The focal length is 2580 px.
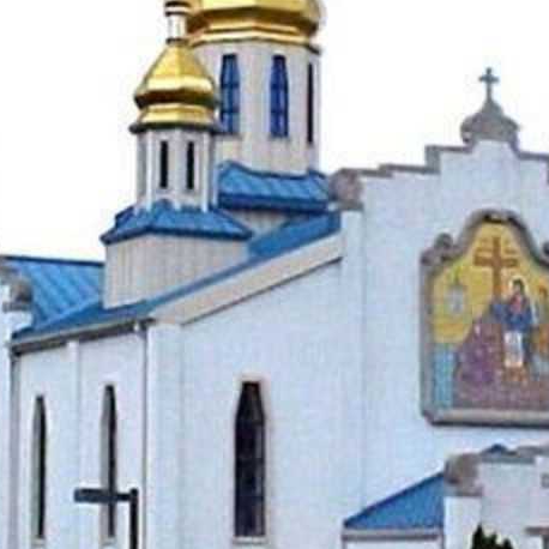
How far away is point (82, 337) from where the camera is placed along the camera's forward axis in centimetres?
3635

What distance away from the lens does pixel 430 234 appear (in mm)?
35968

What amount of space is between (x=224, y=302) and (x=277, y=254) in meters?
1.14

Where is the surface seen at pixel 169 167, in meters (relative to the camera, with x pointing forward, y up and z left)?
(37.11, 1.55, 1.51)

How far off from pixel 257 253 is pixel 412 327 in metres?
2.75

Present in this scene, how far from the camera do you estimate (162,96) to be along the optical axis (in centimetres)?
3704

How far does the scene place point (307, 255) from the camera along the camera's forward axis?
35.1m

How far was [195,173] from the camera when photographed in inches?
1470

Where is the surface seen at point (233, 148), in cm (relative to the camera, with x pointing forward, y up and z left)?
(4273, 210, 69)

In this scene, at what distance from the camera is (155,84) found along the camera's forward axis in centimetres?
3710

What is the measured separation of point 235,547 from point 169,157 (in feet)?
19.6

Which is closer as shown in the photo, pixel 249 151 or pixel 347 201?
pixel 347 201

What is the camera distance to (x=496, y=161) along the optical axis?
36.5m

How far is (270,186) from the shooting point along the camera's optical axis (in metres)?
41.9

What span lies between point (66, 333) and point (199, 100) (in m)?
3.87

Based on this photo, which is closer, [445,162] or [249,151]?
[445,162]

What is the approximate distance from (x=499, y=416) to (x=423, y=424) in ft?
3.95

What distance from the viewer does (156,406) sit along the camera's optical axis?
34019 mm

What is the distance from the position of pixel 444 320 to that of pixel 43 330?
614 cm

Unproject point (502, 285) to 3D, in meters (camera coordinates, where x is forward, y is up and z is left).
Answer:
(36.51, -0.16, -3.23)
